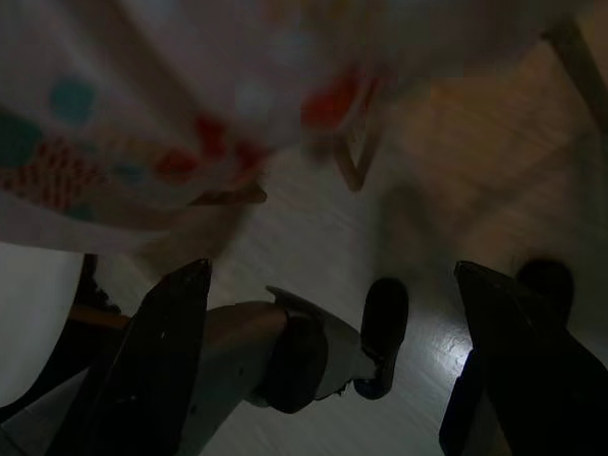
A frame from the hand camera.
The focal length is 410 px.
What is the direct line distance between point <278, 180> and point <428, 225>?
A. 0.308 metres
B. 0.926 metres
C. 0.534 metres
A
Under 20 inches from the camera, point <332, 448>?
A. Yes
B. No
B
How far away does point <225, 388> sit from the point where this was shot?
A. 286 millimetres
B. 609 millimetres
A
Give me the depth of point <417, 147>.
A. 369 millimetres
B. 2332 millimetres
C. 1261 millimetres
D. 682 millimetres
D
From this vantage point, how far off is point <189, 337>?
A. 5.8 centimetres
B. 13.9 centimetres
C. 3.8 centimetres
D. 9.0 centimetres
D
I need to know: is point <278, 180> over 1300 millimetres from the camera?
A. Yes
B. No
B
